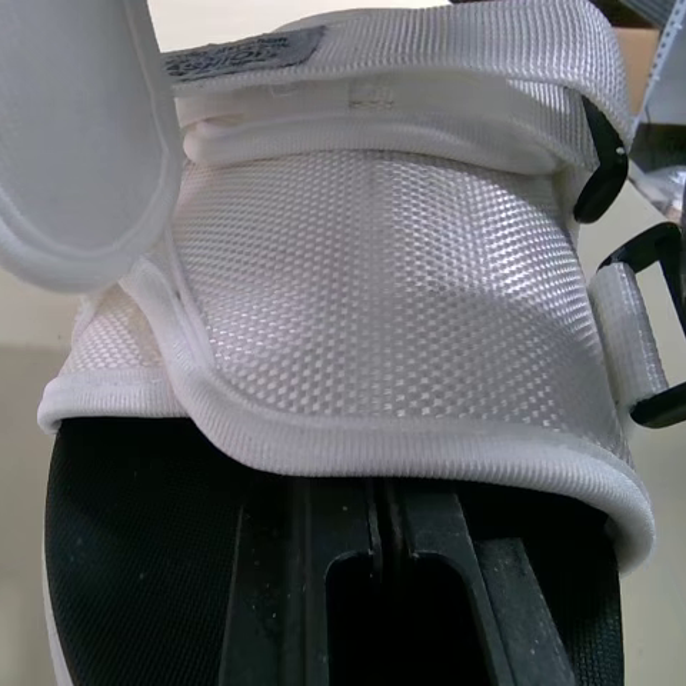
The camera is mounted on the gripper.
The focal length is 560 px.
A ruler laid along the labelled strap at (629, 342) would read about 2.3 cm.
Looking through the camera, the labelled strap at (629, 342) is about 8.7 cm away.
